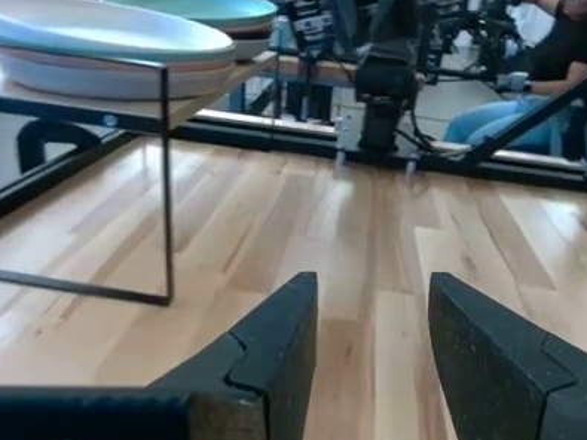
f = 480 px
What is the depth value of pixel (272, 248) (inches)? ~18.8 inches
What is the depth value of pixel (150, 342) (inches)? ~13.7 inches
What is the depth value of pixel (560, 21) (inches)? ~82.5 inches
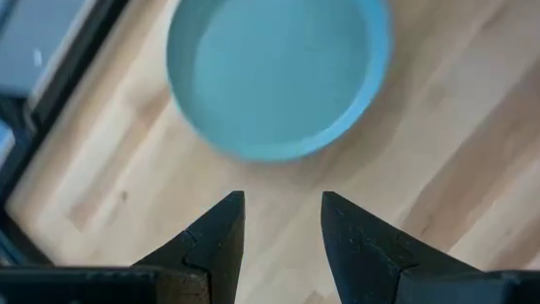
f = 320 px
What is the depth value of pixel (343, 103) (inches)? ~10.2 inches
What is the depth value of pixel (415, 134) (inches)? ~9.9 inches
What is the depth value of pixel (424, 185) (inches)? ~9.9 inches
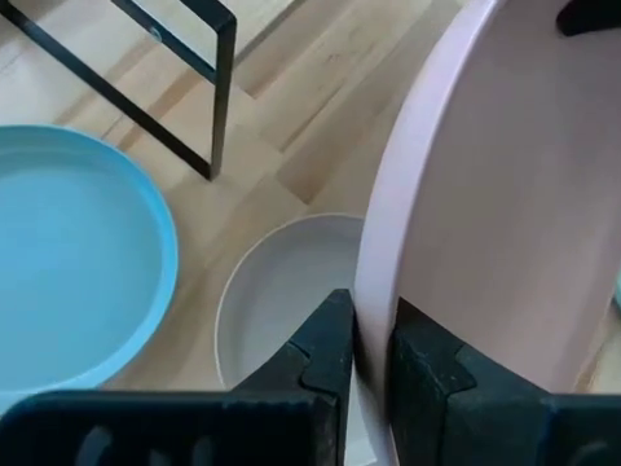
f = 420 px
What is the depth value of pixel (224, 329) (inches)? ~12.3 inches
What is the depth value of pixel (506, 335) (inches)? ~6.3 inches
What is the depth value of pixel (211, 211) (inches)? ~13.0 inches
